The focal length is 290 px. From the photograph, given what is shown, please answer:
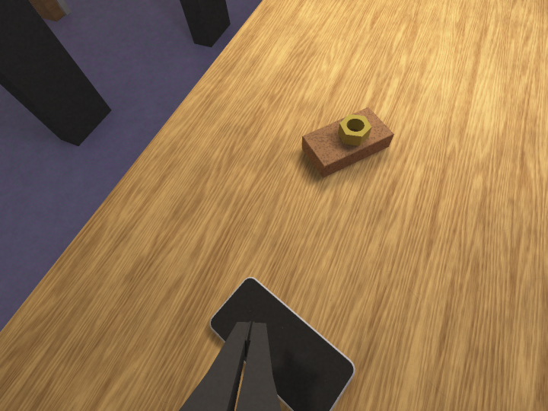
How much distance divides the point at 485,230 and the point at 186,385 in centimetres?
40.9

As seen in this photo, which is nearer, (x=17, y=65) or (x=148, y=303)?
(x=148, y=303)

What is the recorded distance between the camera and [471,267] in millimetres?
352

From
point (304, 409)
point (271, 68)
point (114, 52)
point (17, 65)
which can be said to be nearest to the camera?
point (304, 409)

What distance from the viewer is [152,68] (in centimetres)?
178.8

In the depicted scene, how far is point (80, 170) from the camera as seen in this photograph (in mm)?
1454

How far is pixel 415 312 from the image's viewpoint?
0.333 metres

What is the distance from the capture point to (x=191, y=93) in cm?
53.7

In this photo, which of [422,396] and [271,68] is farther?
[271,68]

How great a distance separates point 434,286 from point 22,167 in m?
1.906

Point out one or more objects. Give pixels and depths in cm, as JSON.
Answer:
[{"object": "nut", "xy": [356, 125], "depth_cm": 42.1}, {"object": "phone", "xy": [292, 348], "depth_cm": 31.8}, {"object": "box", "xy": [340, 154], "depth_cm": 40.9}]

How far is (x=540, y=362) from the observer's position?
0.302 m

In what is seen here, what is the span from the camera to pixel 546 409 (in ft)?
0.930

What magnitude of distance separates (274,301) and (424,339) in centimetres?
17.1

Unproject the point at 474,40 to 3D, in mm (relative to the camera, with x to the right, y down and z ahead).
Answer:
(378, -310, 544)

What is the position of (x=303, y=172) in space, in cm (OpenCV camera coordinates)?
(4.4, -5.0, 43.5)

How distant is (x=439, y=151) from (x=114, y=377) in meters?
0.521

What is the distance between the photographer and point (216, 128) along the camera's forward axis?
491 millimetres
